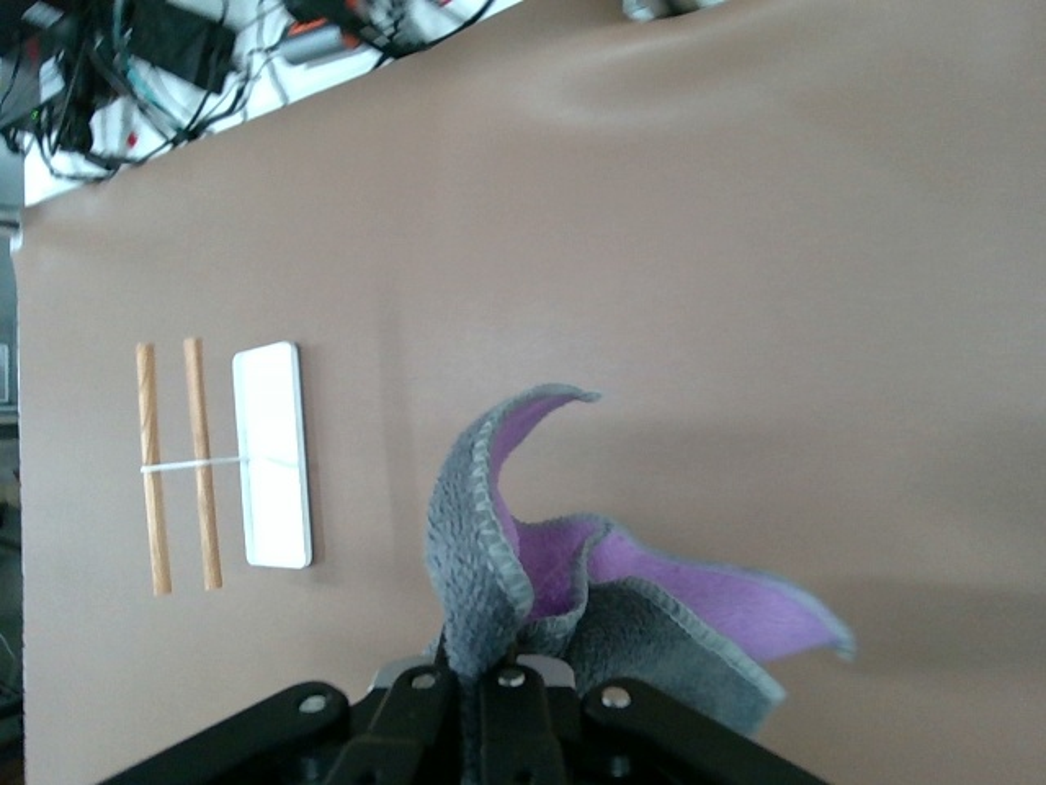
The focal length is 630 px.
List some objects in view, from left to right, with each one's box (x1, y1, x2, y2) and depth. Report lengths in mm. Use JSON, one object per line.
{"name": "wooden stick", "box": [136, 343, 172, 595], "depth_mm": 613}
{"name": "wooden stick", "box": [183, 339, 222, 590], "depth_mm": 609}
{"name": "white rectangular block", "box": [232, 342, 312, 569], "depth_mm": 698}

